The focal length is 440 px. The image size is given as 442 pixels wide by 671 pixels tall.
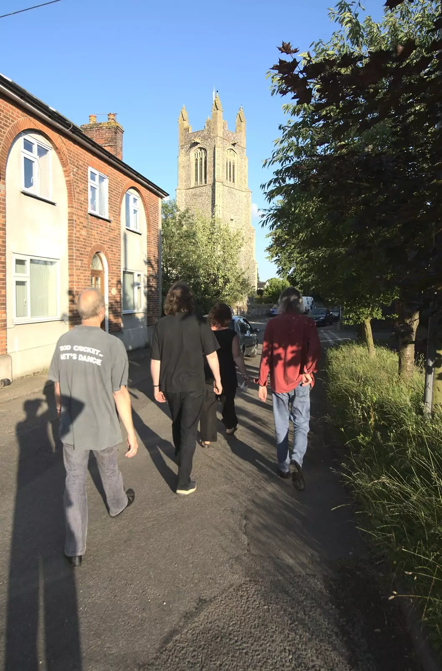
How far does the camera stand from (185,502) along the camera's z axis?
4.02 meters

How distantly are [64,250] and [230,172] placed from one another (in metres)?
65.1

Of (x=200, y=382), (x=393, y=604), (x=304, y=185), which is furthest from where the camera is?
(x=200, y=382)

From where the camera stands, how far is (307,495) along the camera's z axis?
419 cm

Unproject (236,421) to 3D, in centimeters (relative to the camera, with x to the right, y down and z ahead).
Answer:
(22, 119, 614)

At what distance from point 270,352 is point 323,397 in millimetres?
4574

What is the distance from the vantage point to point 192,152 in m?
72.2

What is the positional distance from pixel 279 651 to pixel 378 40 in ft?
25.0

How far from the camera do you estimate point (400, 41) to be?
5852 millimetres

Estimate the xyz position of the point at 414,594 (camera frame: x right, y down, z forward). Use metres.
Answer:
(1.12, 1.50, 2.56)

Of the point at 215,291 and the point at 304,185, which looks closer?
the point at 304,185

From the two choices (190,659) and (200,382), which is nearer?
(190,659)

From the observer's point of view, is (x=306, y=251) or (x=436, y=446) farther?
(x=306, y=251)

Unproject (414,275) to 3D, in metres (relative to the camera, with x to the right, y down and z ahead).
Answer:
(1.05, -0.32, 2.38)

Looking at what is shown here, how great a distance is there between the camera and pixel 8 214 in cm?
938

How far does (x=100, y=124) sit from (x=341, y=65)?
15088 millimetres

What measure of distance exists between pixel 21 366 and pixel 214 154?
66166mm

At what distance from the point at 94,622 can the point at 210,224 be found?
84.6ft

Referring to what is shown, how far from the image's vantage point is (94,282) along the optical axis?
13.3 m

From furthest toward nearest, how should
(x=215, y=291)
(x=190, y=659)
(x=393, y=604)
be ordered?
(x=215, y=291) → (x=393, y=604) → (x=190, y=659)

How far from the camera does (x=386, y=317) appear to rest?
964cm

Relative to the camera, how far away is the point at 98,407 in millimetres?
3180

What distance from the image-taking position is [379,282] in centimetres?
299
